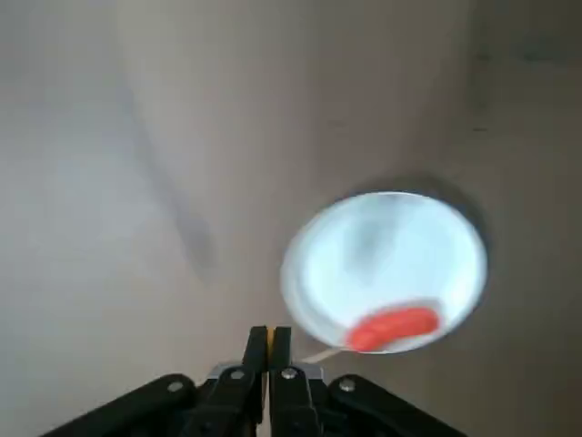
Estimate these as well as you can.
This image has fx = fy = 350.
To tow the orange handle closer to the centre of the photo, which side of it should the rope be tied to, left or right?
left
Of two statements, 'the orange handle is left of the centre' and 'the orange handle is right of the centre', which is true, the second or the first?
the second
